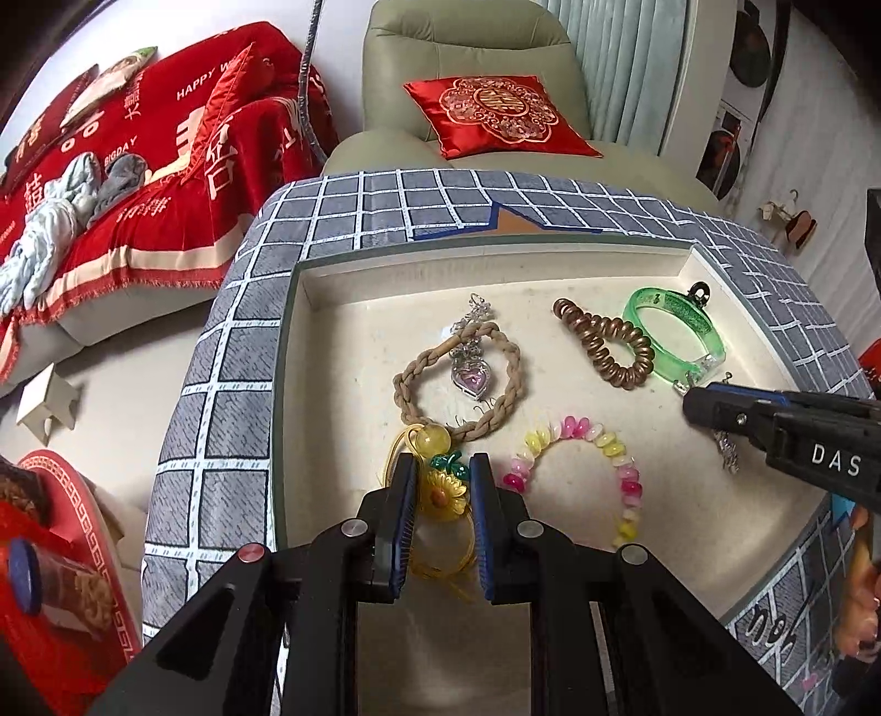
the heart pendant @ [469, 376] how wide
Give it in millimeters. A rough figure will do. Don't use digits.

Eighteen millimetres

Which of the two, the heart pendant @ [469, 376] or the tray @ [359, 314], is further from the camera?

The tray

